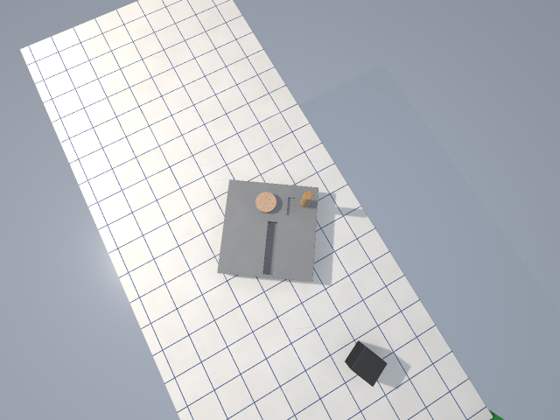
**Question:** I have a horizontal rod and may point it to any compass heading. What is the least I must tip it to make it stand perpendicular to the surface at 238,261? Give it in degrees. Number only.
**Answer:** 90

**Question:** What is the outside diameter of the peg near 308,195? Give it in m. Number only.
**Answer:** 0.016

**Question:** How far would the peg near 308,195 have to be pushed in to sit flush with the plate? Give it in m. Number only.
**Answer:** 0.065

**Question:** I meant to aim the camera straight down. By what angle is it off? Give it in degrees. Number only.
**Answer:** 12

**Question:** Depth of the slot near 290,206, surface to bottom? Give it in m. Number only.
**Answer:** 0.004

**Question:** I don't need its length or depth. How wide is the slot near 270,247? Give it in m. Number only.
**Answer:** 0.019

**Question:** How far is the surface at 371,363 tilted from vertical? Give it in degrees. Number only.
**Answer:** 90

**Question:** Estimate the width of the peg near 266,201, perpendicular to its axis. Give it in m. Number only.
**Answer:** 0.041

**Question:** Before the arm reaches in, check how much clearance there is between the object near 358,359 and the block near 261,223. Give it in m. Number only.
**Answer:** 0.143

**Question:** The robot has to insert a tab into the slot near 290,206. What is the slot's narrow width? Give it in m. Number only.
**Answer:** 0.015

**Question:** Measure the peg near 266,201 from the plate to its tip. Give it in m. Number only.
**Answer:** 0.011

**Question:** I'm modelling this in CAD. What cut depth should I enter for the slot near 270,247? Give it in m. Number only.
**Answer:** 0.013

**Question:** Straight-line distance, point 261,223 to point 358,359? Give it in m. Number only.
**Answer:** 0.299

